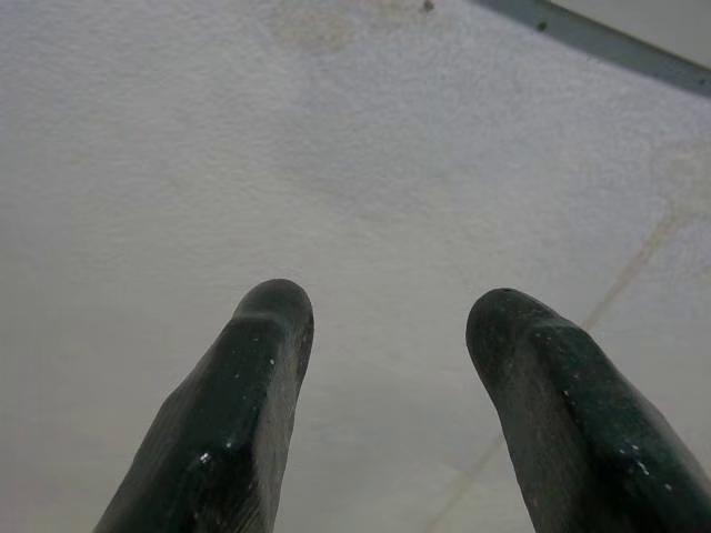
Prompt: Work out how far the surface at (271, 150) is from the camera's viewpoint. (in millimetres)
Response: ~243 millimeters

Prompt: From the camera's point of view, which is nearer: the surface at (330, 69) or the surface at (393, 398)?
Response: the surface at (330, 69)

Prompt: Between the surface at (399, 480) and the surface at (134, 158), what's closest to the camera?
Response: the surface at (134, 158)

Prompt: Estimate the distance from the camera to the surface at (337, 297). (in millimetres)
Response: ~300 millimeters

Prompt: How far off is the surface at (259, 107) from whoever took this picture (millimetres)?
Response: ~230 millimeters

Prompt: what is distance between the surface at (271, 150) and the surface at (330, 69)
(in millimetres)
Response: ~53 millimeters

